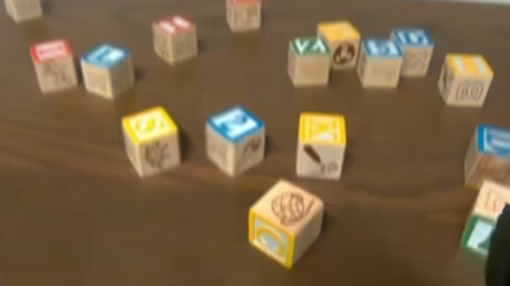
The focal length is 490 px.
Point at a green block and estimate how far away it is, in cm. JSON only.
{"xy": [310, 45], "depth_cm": 41.3}
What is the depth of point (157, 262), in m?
0.273
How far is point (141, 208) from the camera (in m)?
0.305
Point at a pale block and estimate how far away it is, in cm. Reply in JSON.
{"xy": [323, 139], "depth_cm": 31.3}
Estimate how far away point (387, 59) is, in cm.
40.3
